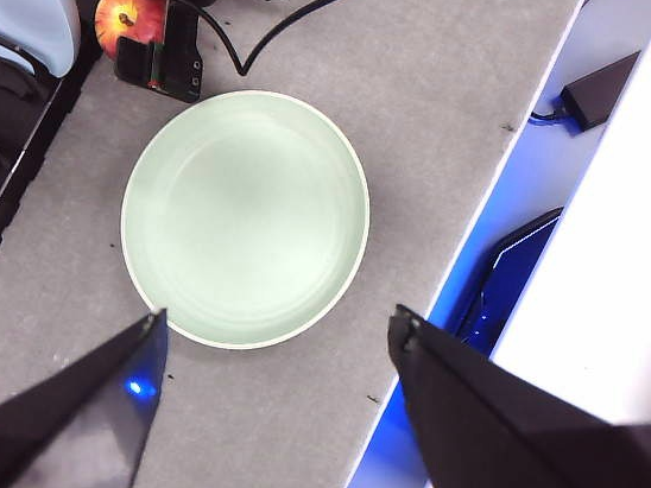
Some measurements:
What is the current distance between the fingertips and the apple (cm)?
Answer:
35.7 centimeters
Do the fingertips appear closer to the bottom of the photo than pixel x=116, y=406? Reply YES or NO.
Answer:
NO
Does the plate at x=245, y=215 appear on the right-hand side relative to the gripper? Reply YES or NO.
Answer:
NO
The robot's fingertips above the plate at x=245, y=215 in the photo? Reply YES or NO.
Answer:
NO
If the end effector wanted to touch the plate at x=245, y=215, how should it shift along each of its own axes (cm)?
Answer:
left: 2.8 centimeters, down: 8.0 centimeters and forward: 29.1 centimeters
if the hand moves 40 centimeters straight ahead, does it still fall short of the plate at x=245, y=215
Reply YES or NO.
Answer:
NO
